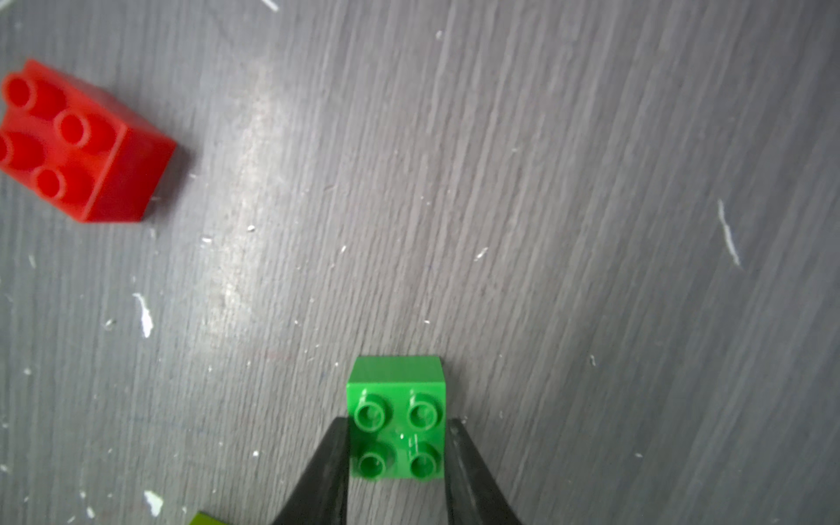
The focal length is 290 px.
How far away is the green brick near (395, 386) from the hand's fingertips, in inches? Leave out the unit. 0.7
